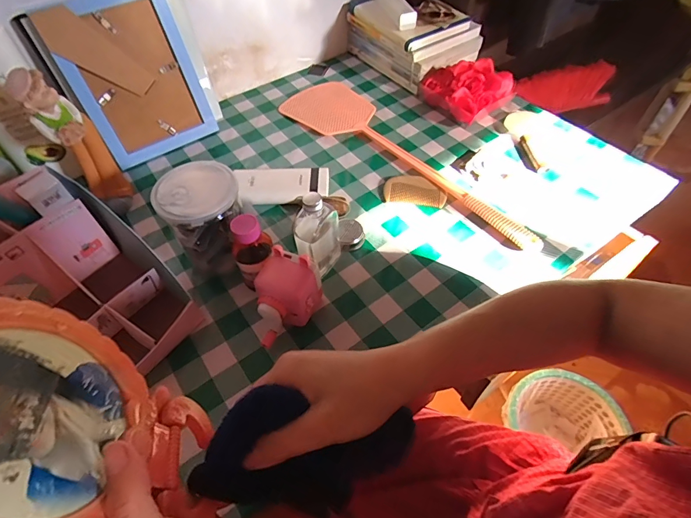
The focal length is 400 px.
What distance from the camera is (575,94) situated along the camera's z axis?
0.943 m

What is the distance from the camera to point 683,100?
1240 mm

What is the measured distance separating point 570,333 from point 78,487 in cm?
33.0

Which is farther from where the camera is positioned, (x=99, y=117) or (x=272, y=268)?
(x=99, y=117)

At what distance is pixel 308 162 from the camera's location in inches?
24.24

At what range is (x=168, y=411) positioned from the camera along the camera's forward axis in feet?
0.865

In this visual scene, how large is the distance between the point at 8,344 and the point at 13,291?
0.965 ft

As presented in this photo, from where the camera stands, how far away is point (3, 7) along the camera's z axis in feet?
1.600

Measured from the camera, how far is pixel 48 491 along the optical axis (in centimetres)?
18.0

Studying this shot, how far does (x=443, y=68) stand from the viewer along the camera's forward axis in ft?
2.266

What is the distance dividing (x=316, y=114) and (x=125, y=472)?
610mm

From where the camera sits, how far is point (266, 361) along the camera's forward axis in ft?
1.391

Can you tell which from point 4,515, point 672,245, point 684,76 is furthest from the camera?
point 672,245

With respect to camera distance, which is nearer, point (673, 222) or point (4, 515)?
point (4, 515)

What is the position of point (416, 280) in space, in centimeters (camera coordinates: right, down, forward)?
(8.6, 2.6, 47.9)

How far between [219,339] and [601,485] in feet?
1.223

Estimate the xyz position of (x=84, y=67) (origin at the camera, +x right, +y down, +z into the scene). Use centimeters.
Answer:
(-34.7, -25.6, 53.0)

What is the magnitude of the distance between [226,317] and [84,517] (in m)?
0.280

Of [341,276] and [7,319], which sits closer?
[7,319]

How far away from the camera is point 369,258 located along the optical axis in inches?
19.89

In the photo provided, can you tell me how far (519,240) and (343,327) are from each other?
0.245 m

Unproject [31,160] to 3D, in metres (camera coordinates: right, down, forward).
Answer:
(-0.437, -0.137, 0.553)

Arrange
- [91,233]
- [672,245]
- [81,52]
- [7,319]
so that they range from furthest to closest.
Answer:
1. [672,245]
2. [81,52]
3. [91,233]
4. [7,319]
